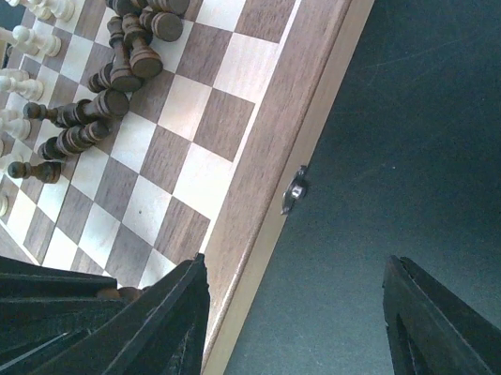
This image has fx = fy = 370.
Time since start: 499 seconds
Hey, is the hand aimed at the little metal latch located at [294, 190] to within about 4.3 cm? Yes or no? Yes.
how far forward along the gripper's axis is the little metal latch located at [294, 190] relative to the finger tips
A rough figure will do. 8 cm.
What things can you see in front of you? I can see a wooden chessboard with a small metal clasp on its edge, dark and light chess pieces, a dark green surface, and my gripper's fingers.
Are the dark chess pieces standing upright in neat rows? No, most of the dark pieces are lying on their sides in a jumble.
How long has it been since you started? 499 seconds
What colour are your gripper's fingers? Black
